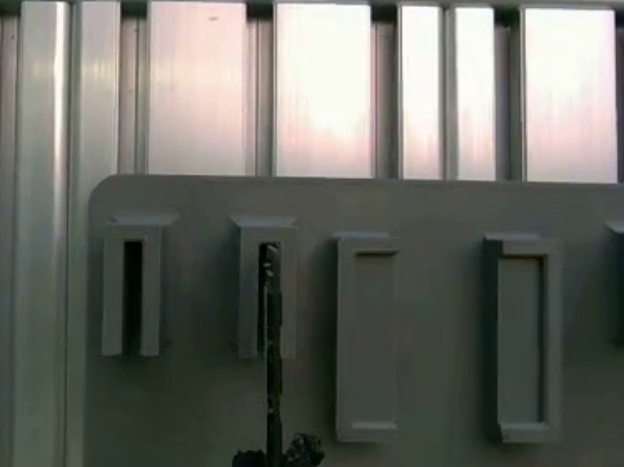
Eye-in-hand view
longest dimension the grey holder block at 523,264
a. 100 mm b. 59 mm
b
